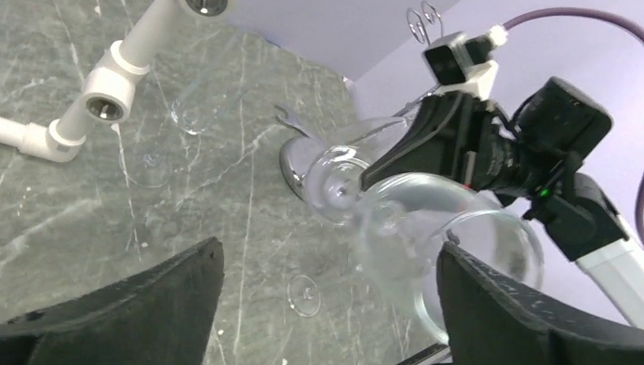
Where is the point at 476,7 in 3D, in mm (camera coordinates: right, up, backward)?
(348, 391, -893)

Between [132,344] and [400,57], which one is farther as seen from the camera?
[400,57]

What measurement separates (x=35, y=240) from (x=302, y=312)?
355 mm

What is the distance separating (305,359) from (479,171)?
39.2 cm

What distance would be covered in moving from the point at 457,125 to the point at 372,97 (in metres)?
0.750

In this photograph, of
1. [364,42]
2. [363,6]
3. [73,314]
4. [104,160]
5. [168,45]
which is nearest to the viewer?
[73,314]

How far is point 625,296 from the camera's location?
37.6cm

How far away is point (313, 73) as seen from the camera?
972 mm

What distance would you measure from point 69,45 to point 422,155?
485mm

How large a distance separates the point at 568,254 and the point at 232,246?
16.66 inches

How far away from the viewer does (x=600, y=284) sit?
38.2 cm

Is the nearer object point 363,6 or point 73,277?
point 73,277

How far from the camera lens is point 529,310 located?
79mm

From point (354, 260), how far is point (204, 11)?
56.3 cm

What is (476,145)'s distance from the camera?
0.349 m

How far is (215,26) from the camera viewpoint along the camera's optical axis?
2.563 ft

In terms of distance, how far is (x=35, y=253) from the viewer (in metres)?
0.409

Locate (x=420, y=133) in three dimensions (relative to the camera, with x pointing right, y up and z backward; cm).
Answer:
(8.7, 4.3, -35.2)

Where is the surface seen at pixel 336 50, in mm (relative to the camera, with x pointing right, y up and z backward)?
(37, 318, -987)

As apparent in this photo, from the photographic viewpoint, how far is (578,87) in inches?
29.34

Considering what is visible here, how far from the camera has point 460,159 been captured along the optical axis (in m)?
0.343

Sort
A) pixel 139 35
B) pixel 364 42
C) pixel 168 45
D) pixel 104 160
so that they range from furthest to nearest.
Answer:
pixel 364 42
pixel 168 45
pixel 104 160
pixel 139 35
